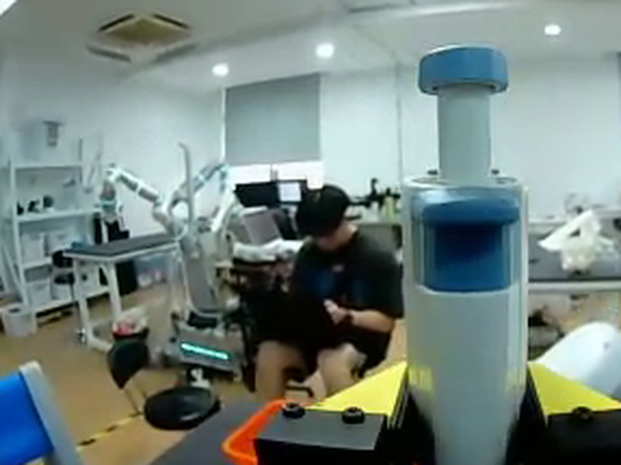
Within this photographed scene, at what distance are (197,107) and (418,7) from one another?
12.221 feet

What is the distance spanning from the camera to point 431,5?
3.398 metres

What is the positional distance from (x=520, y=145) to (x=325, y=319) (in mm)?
3869

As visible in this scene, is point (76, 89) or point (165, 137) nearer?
point (76, 89)

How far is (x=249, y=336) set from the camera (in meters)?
2.617

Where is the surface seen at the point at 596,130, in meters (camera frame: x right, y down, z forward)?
(3.099, -1.125, 4.262)

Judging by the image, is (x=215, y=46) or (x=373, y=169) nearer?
(x=215, y=46)

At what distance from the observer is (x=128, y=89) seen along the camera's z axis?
16.870 feet

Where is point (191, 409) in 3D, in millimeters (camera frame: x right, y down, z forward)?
(-493, 661, 1637)

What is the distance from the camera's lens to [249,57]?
15.293ft

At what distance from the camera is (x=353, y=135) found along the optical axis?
5.363 metres

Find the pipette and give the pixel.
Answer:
[466,370]

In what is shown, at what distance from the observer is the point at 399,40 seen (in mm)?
4228

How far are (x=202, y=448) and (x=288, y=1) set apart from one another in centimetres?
352.7

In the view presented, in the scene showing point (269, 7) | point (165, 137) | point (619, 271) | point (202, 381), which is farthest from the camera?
point (165, 137)

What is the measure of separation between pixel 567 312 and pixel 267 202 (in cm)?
401.6

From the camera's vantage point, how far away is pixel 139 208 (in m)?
5.306

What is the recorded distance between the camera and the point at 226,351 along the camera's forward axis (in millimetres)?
2666
